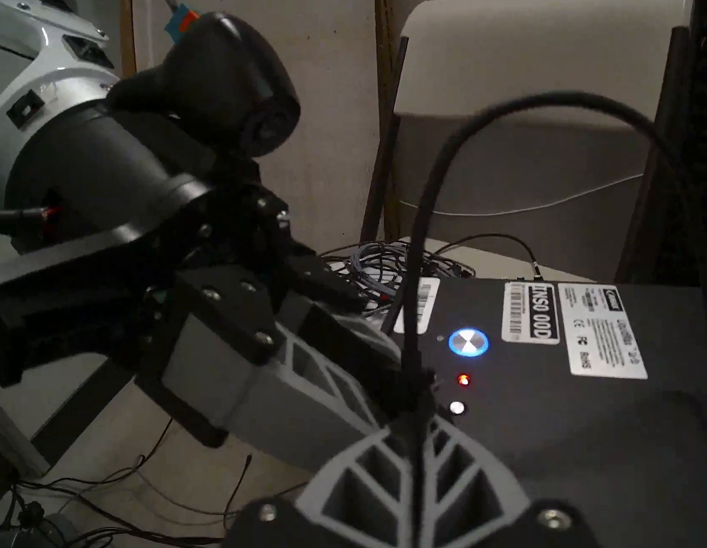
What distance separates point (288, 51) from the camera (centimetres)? 85.5
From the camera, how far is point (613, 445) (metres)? 0.116
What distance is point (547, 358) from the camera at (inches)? 6.2
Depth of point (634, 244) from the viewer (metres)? 0.459
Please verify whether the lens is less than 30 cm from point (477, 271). No.
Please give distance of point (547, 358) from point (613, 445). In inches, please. 1.8
